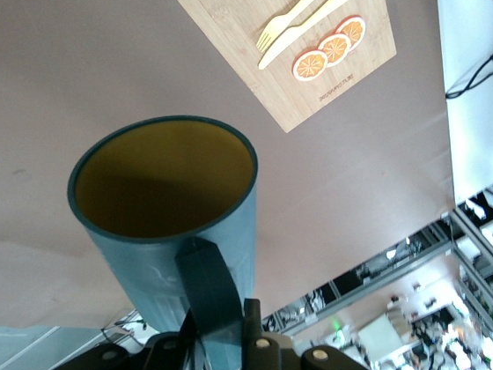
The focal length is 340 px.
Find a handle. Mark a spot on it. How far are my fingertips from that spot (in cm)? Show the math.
Where the fingertips would meet: pixel (224, 331), depth ≈ 16.4 cm
Handle: pixel (209, 292), depth ≈ 12.1 cm
Forward = object depth - fingertip depth = 12.1 - 16.4 = -4.3 cm
Right of the fingertips ≈ -0.3 cm
Down from the fingertips ≈ -3.0 cm
Distance = √(forward² + right² + down²) = √((-4.3)² + (-0.3)² + (-3.0)²) = 5.3 cm
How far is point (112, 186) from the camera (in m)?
0.168
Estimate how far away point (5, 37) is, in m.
0.387
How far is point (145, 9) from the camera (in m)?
0.417
